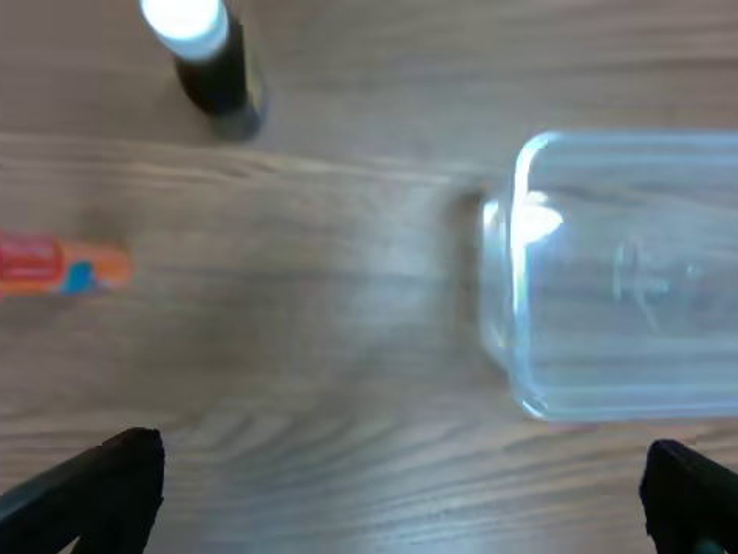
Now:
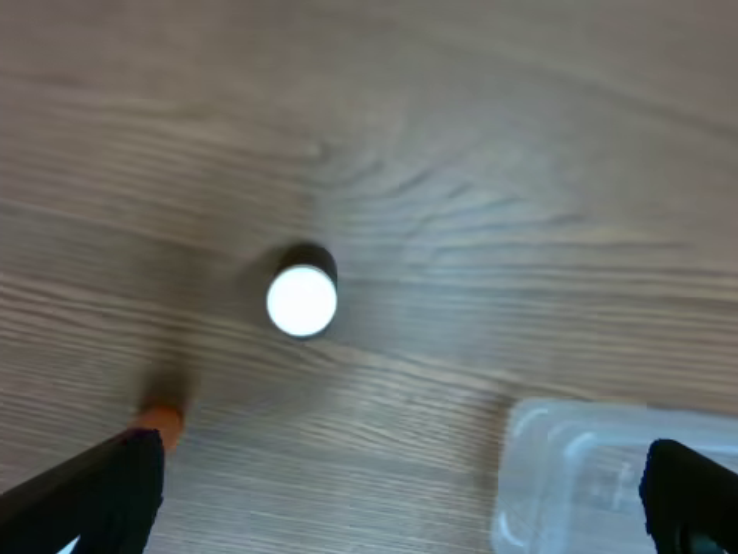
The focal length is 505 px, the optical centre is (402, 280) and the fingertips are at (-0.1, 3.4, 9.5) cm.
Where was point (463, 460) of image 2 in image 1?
[439, 265]
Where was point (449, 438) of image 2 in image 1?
[420, 243]
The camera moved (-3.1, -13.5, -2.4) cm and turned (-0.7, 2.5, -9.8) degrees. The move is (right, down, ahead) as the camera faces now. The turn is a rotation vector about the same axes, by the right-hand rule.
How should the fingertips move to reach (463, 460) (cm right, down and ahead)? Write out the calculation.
Same point in image 1: (439, 265)
Lens distortion: small
With the camera's turn undone = (439, 265) rotated by (0.7, -2.5, 9.8) degrees = (420, 264)
Shift in y = 264 - 460 = -196 px
Pixels from centre = 264 - 280 = -16 px
Depth = (focal length * move down - pixels from centre * move ahead) / shift = (505 * (-13.5) - (-16) * (-2.4)) / (-196) = (-6817.5 - 38.4) / (-196) = -6855.9 / (-196) = 35.0 cm
Right of the camera = (x - centre x) * depth / focal length = (463 - 402) * 35.0 / 505 = 4.2 cm
Down from the camera = (y - centre y) * depth / focal length = (460 - 280) * 35.0 / 505 = 12.5 cm
From the fingertips = (right, down, depth) - fingertips = (4.2, 12.5, 35.0) - (-0.1, 3.4, 9.5) = (4.3, 9.1, 25.5) cm
Is that point where the fingertips would close? no
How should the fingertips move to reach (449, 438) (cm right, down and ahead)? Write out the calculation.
Same point in image 1: (420, 243)
Lens distortion: small
With the camera's turn undone = (420, 243) rotated by (0.7, -2.5, 9.8) degrees = (405, 239)
Shift in y = 239 - 438 = -199 px
Pixels from centre = 239 - 280 = -41 px
Depth = (focal length * move down - pixels from centre * move ahead) / shift = (505 * (-13.5) - (-41) * (-2.4)) / (-199) = (-6817.5 - 98.4) / (-199) = -6915.9 / (-199) = 34.8 cm
Right of the camera = (x - centre x) * depth / focal length = (449 - 402) * 34.8 / 505 = 3.2 cm
Down from the camera = (y - centre y) * depth / focal length = (438 - 280) * 34.8 / 505 = 10.9 cm
From the fingertips = (right, down, depth) - fingertips = (3.2, 10.9, 34.8) - (-0.1, 3.4, 9.5) = (3.3, 7.5, 25.3) cm
Is that point where the fingertips would close? no
